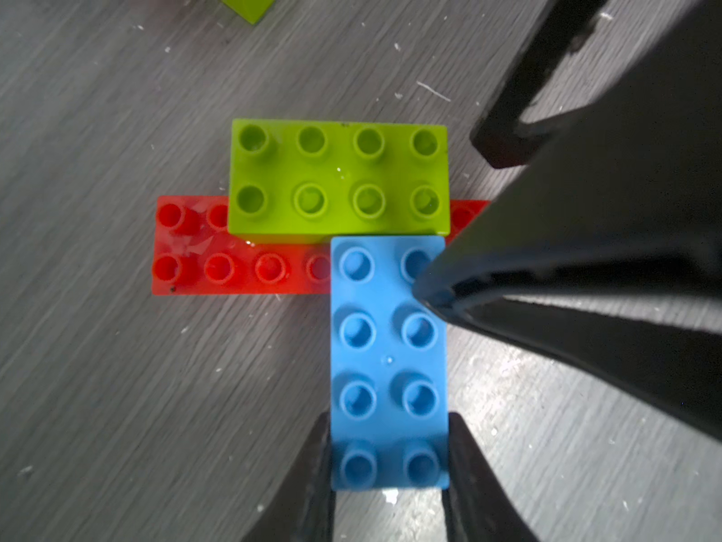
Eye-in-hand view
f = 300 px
the lime lego brick at (339, 176) to the long red brick at (233, 268) dist (cm): 4.3
sensor-to-blue brick at (388, 357) distance (cm): 8.1
front-most of the lime lego brick at (339, 176), point (264, 459): lime lego brick at (339, 176)
distance point (209, 372) to point (601, 436) (cm): 15.9
distance from camera to point (365, 305) (cm): 8.2
spatial distance point (207, 483) to the blue brick at (388, 357) (cm): 9.0
